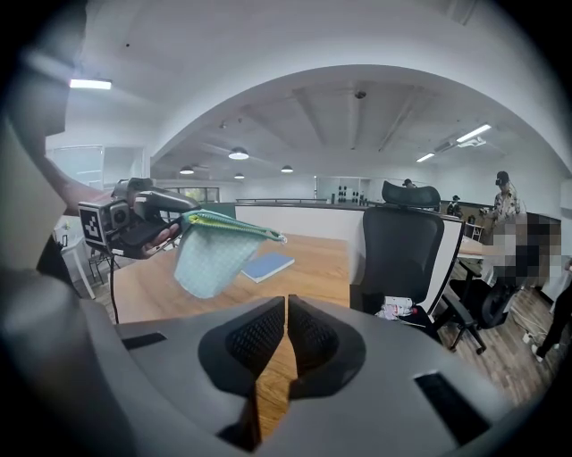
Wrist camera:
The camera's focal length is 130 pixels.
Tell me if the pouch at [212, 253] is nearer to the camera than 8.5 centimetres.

No

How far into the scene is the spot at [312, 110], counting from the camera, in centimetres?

281.2 centimetres

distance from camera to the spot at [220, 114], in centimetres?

130.4 centimetres

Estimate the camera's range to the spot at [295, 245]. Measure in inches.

31.5 inches

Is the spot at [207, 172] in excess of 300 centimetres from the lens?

Yes

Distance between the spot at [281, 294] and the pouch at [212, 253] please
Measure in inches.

10.7 inches

